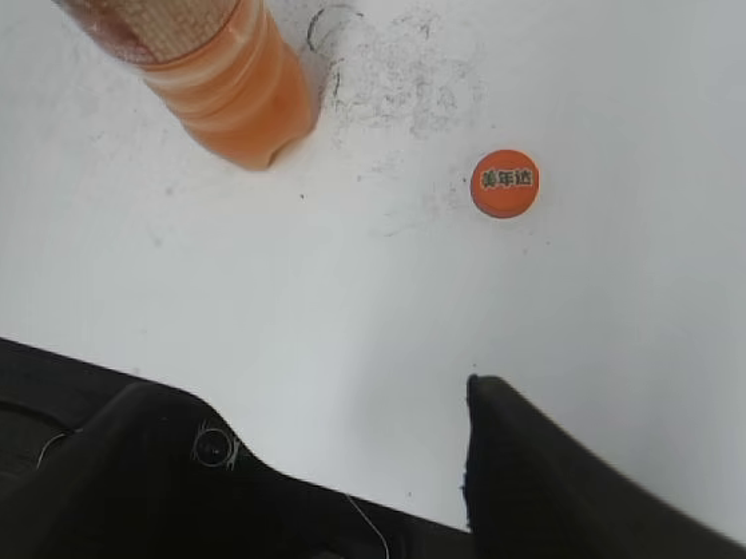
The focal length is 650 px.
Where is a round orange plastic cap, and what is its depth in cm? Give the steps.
Pixel: (503, 186)
Edges: (504, 150), (504, 218)
Span in the image = 218 - 150 = 68 px
True span ≈ 3.0 cm
Distance = focal length × true span / span in the image = 650 × 3.0 / 68 = 28.7 cm
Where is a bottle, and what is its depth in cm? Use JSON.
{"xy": [215, 56], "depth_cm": 22.0}
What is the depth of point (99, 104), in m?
0.344
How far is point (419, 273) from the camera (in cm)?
30.3
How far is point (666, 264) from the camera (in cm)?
28.4
